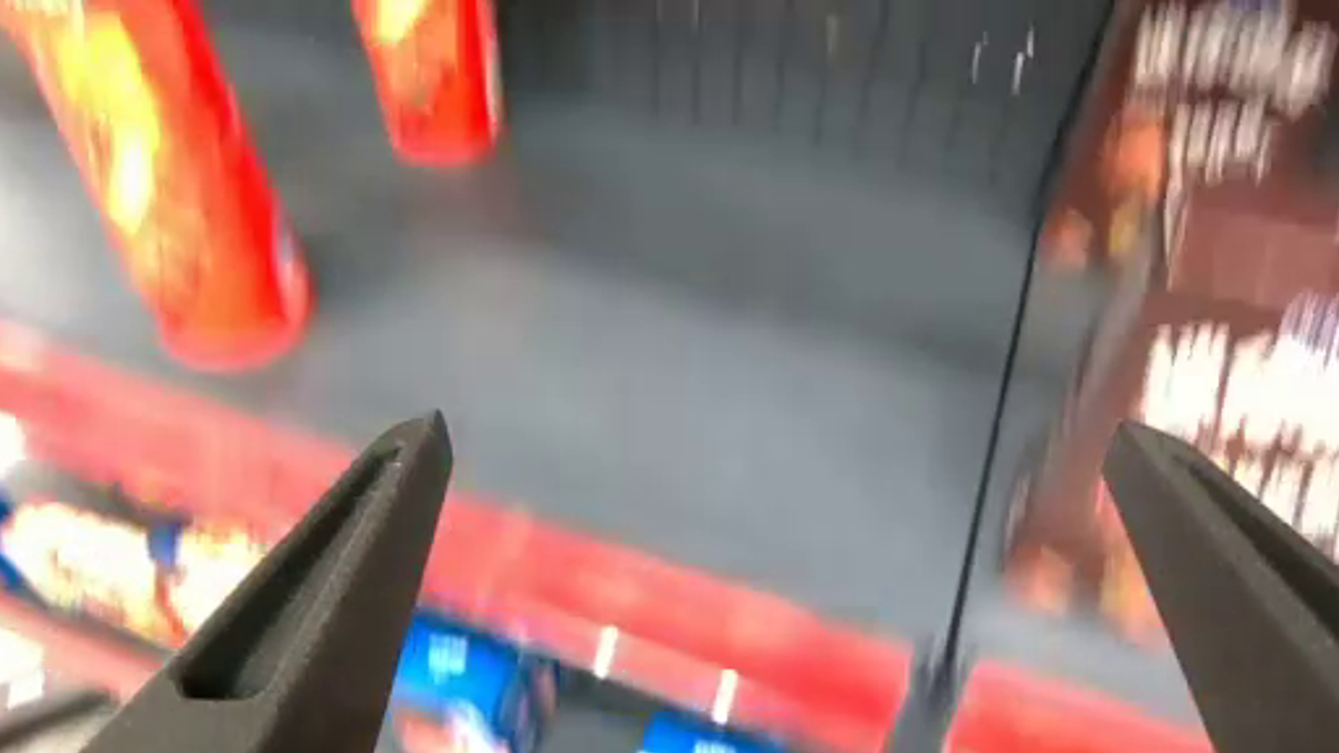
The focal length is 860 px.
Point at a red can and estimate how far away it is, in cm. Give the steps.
Pixel: (409, 56)
Endpoints: (375, 82), (498, 82)
Apparent size = 498 - 375 = 123 px
Physical size ≈ 6.4 cm
Distance from the camera = focal length · physical size / apparent size = 860 · 6.4 / 123 = 44.7 cm
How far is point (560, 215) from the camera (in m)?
0.44
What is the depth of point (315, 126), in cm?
47.3
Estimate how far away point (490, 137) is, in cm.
47.7
